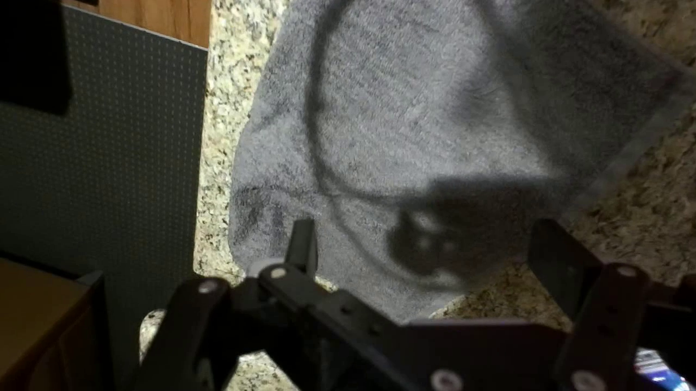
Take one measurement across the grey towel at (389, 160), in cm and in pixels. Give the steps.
Actual span: about 38.1 cm
Edges: (235, 160), (635, 160)
Apparent span = 635 - 235 = 400 px
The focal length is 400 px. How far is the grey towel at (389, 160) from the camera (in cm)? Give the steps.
Depth = focal length * actual span / apparent span = 400 * 38.1 / 400 = 38.1 cm
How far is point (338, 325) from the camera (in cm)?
8.6
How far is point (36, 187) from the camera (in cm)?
160.7
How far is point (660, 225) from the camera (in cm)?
38.6
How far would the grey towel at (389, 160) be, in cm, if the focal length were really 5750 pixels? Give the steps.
Depth = focal length * actual span / apparent span = 5750 * 38.1 / 400 = 547.7 cm
